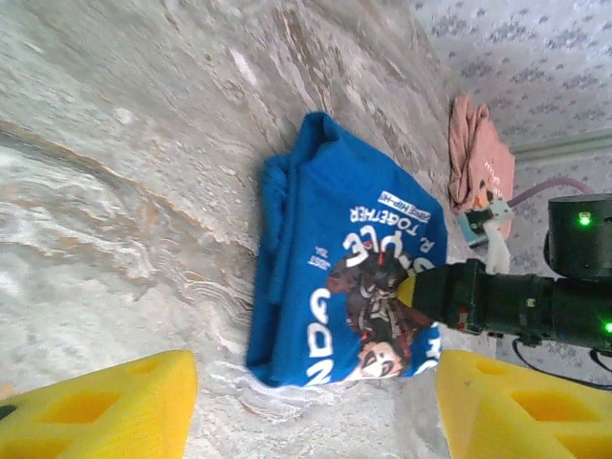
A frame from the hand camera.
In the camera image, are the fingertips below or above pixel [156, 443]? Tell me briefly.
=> In the camera image, the fingertips are above pixel [156, 443].
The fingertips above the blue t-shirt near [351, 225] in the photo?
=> No.
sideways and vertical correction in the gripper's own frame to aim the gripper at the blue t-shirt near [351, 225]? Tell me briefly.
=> Go 1.3 inches right and 3.0 inches down.
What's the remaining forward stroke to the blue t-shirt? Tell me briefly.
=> Looks like 9.9 inches.
